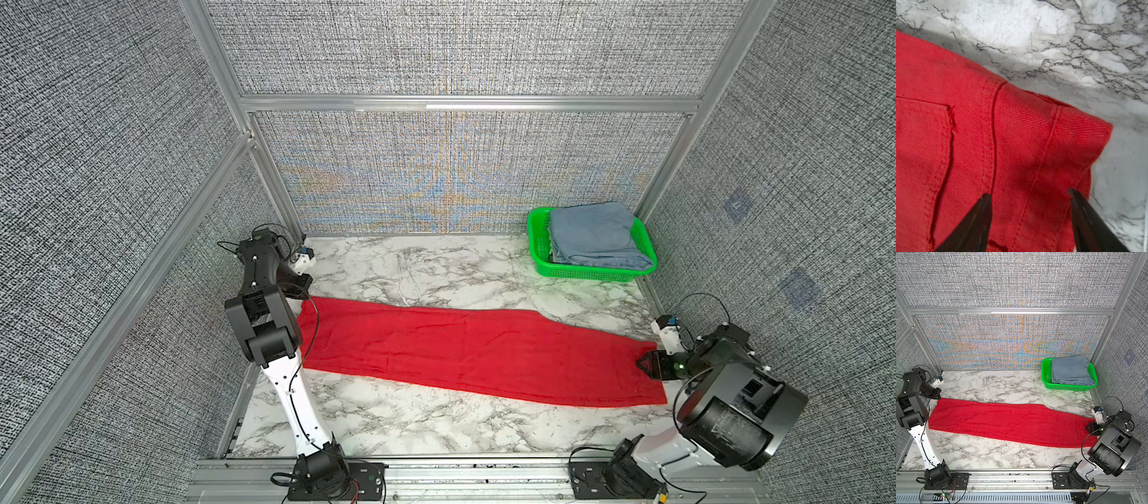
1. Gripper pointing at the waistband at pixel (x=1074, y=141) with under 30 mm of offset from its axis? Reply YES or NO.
NO
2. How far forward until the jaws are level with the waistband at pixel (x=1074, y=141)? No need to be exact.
The waistband at pixel (x=1074, y=141): 11 mm.
